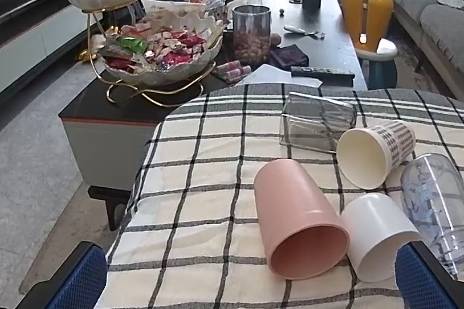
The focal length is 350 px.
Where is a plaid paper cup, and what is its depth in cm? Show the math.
Location: (375, 152)
Edges: (371, 126), (384, 182)
Size in the image = sqrt((384 - 371)**2 + (182 - 126)**2) = 57 px
Real size ~ 6.5 cm
Depth = focal length * real size / size in the image = 350 * 6.5 / 57 = 39.9 cm
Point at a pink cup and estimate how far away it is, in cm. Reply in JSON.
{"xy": [298, 229], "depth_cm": 26.8}
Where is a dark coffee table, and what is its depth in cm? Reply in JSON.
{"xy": [329, 44], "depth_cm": 103.3}
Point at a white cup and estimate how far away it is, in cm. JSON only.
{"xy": [378, 237], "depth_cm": 26.9}
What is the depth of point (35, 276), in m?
0.801
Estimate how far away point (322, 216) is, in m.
0.278
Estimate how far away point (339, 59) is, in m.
0.931
